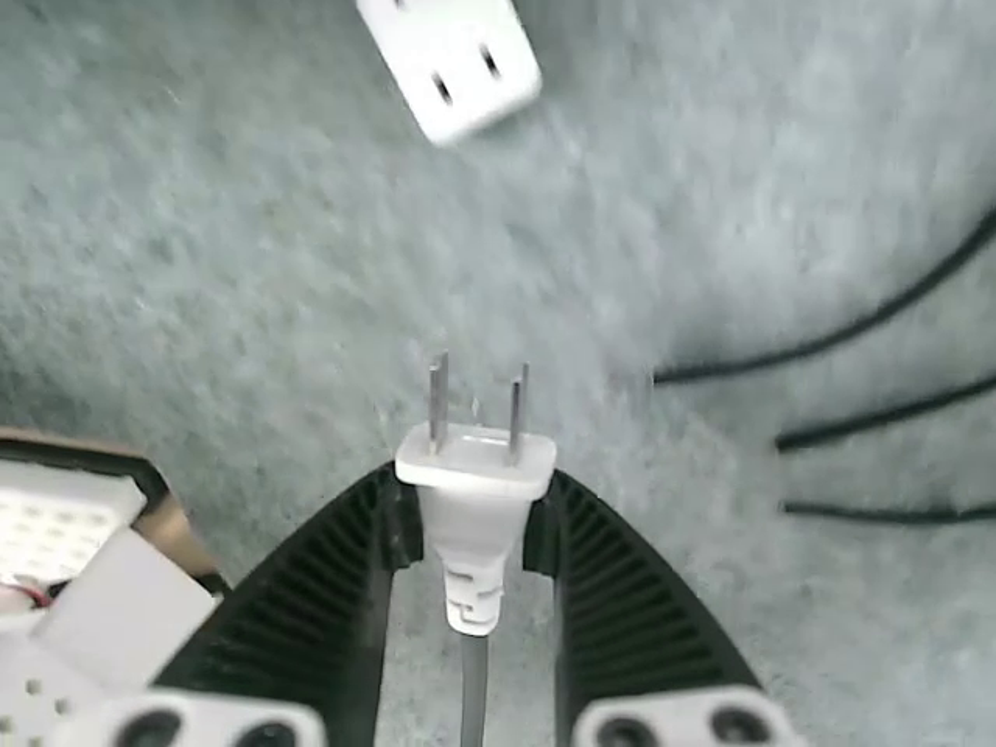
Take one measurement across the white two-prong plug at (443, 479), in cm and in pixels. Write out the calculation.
Physical size ≈ 2.4 cm
Endpoints: (395, 461), (527, 512)
Apparent size = √((527 - 395)² + (512 - 461)²) = 142 px
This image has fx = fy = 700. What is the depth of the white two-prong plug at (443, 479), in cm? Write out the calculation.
Depth = focal length · physical size / apparent size = 700 · 2.4 / 142 = 11.8 cm
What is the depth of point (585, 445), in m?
0.226
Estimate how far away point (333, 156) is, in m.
0.186
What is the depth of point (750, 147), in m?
0.182
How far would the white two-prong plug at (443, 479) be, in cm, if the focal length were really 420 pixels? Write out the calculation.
Depth = focal length · physical size / apparent size = 420 · 2.4 / 142 = 7.1 cm
